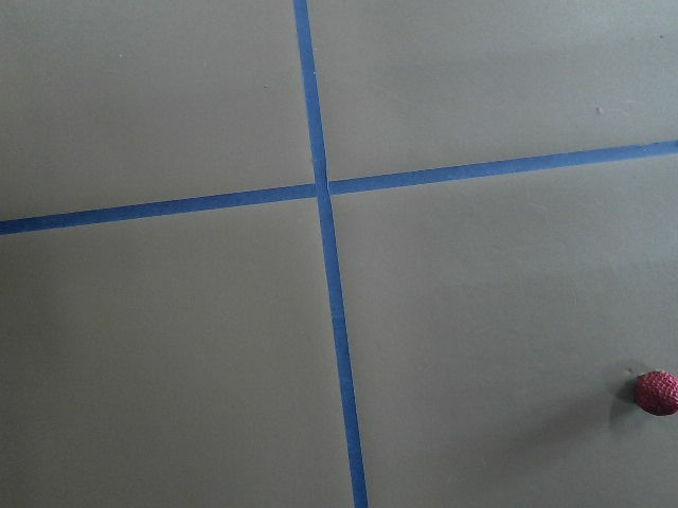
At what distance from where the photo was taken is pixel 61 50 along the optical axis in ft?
1.148

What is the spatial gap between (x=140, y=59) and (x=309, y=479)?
324 millimetres

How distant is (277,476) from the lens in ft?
1.153

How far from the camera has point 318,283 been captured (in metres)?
0.352

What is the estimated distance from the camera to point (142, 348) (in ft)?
1.152

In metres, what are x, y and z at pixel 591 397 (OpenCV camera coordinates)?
(0.181, 0.101, 0.354)

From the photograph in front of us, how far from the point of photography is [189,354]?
351 mm

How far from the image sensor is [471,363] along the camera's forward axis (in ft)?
1.159

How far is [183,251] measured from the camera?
1.153ft

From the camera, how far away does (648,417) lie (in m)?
0.354

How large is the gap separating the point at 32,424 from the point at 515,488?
1.144ft

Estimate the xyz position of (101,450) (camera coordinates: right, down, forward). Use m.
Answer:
(-0.170, 0.138, 0.351)

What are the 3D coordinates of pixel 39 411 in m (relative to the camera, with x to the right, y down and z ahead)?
(-0.214, 0.110, 0.350)

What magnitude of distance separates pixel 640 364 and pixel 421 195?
20.0 centimetres

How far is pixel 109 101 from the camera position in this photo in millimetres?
351

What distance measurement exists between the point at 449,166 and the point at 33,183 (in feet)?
0.975

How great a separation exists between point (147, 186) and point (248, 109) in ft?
0.297

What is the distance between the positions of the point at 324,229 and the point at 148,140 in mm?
140
